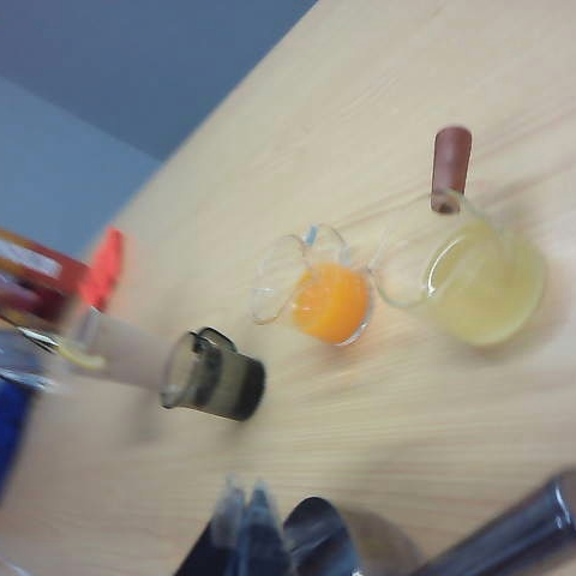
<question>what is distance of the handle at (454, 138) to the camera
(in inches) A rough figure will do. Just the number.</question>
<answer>11</answer>
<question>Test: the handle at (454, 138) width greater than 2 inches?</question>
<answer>No.</answer>
